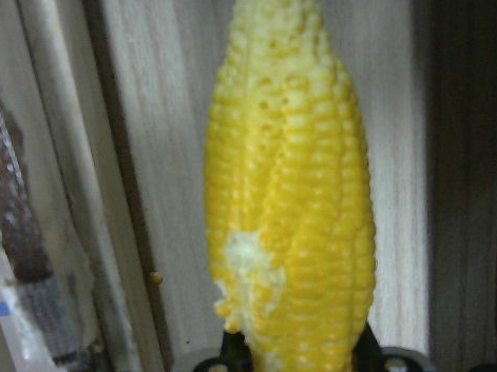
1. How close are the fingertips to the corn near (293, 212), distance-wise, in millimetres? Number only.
61
